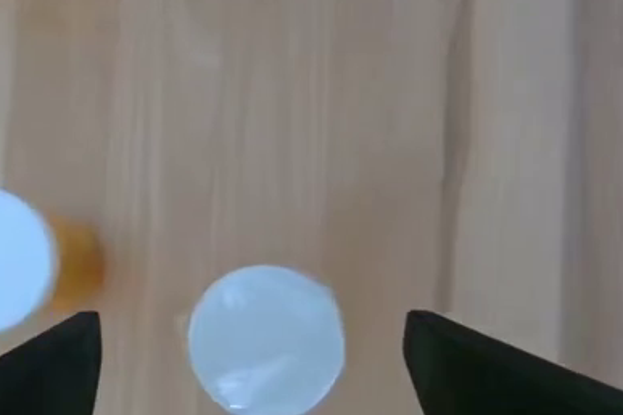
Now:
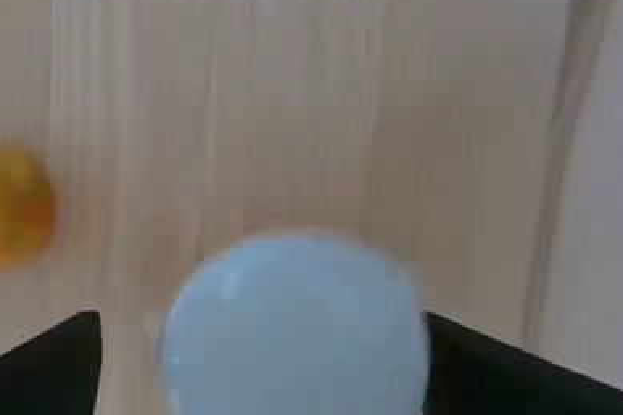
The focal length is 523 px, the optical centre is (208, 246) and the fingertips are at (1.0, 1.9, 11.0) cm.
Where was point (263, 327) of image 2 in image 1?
[249, 323]
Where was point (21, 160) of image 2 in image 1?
[83, 230]
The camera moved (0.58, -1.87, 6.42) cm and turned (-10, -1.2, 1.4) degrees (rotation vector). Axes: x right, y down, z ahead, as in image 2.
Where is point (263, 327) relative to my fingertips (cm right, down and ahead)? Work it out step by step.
Match in image 1: (249, 323)
Lens distortion: small
Without the rotation = (249, 323) rotated by (10, 1.2, -1.4) degrees = (260, 230)
Shift in y = 230 - 327 = -97 px
Pixels from centre = 230 - 246 = -16 px
Depth = (focal length * move down - pixels from centre * move ahead) / shift = (523 * (-1.87) - (-16) * 6.42) / (-97) = (-978.01 - (-102.72)) / (-97) = -875.29 / (-97) = 9.0 cm
Right of the camera = (x - centre x) * depth / focal length = (263 - 208) * 9.0 / 523 = 0.9 cm
Down from the camera = (y - centre y) * depth / focal length = (327 - 246) * 9.0 / 523 = 1.4 cm
Offset = (right, down, depth) - fingertips = (0.9, 1.4, 9.0) - (1.0, 1.9, 11.0) = (-0.1, -0.5, -2.0) cm
Is that point where the fingertips would close? maybe
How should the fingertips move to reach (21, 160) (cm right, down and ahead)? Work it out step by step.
Match in image 1: (83, 230)
Lens distortion: small
Without the rotation = (83, 230) rotated by (10, 1.2, -1.4) degrees = (91, 141)
Shift in x = 91 - 21 = 70 px
Pixels from centre = 91 - 208 = -117 px
Depth = (focal length * move right - pixels from centre * move ahead) / shift = (523 * 0.58 - (-117) * 6.42) / 70 = (303.34 - (-751.14)) / 70 = 1054.48 / 70 = 15.1 cm
Right of the camera = (x - centre x) * depth / focal length = (21 - 208) * 15.1 / 523 = -5.4 cm
Down from the camera = (y - centre y) * depth / focal length = (160 - 246) * 15.1 / 523 = -2.5 cm
Offset = (right, down, depth) - fingertips = (-5.4, -2.5, 15.1) - (1.0, 1.9, 11.0) = (-6.4, -4.4, 4.1) cm
Is that point where the fingertips would close? no
